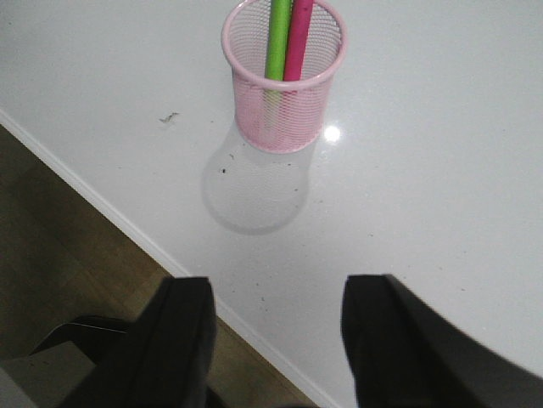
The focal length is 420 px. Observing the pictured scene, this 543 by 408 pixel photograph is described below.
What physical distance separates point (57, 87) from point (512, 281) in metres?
0.432

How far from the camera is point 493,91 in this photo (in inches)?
15.87

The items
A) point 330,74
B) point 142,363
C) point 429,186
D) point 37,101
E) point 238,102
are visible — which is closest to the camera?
point 142,363

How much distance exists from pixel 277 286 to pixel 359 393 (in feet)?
0.755

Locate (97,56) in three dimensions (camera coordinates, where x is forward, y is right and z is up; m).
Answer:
(0.415, -0.168, 0.135)

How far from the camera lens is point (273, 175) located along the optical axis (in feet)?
1.201

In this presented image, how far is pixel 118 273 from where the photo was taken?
111.7 centimetres

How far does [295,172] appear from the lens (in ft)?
1.204

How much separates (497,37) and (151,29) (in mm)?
353

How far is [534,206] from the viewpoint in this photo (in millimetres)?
356

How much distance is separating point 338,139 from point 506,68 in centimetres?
18.8

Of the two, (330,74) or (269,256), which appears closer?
(330,74)

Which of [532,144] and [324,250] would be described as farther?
[532,144]

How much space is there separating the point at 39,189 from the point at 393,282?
1.303 m

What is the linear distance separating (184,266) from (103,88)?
194mm

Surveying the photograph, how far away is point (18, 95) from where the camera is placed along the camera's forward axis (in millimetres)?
395

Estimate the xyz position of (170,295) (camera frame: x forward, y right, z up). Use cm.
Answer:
(10.0, -2.3, -2.4)

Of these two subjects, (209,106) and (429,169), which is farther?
(209,106)

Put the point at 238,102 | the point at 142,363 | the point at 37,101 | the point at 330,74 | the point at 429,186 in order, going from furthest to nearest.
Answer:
the point at 37,101 > the point at 429,186 > the point at 238,102 > the point at 330,74 > the point at 142,363

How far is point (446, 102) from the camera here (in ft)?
1.305

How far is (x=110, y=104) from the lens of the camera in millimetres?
394

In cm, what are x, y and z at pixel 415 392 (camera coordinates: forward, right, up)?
(7.6, 2.6, -3.6)

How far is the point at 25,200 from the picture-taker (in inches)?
47.12
